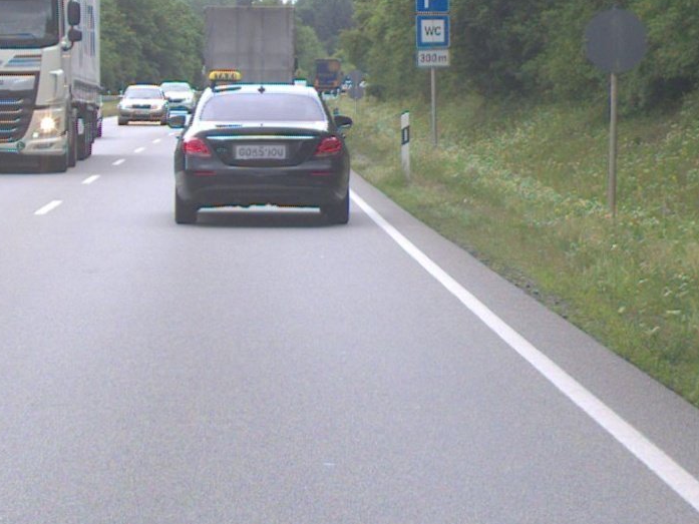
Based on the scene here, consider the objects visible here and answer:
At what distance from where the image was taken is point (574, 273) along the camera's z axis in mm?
26632

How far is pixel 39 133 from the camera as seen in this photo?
5730cm

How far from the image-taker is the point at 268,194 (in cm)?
3408

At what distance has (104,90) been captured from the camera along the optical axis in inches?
2375

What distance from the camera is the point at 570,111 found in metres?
72.7

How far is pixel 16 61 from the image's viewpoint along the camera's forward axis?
188 ft

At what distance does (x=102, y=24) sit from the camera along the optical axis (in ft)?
195
